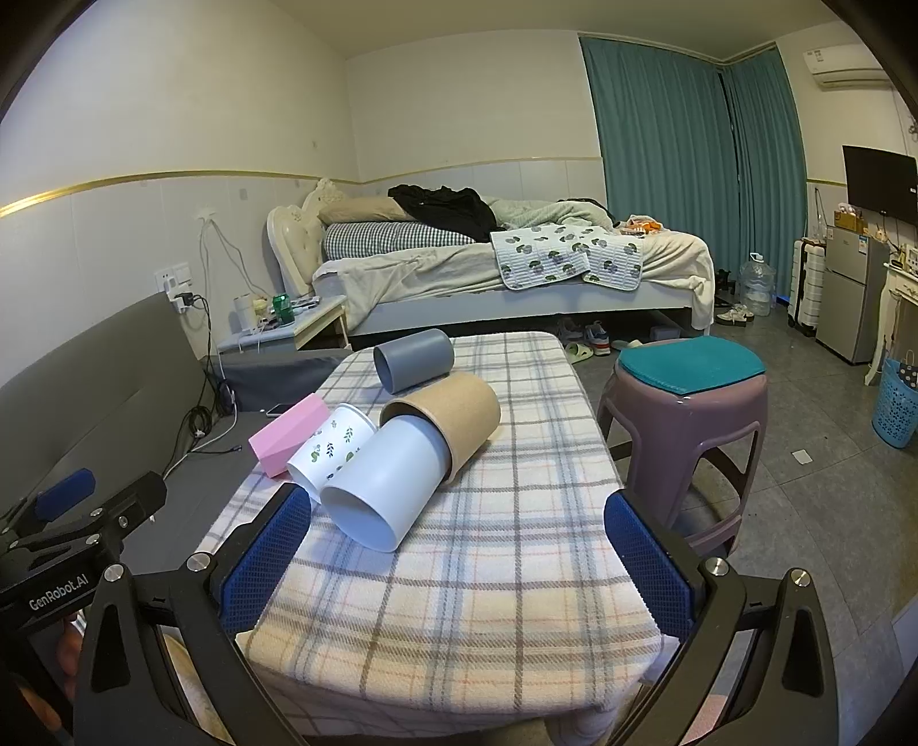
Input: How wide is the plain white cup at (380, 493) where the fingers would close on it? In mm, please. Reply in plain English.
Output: It's about 63 millimetres across.
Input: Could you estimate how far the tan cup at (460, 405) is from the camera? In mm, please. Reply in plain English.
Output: Estimated at 308 millimetres.
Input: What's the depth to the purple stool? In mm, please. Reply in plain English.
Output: 473 millimetres or so.
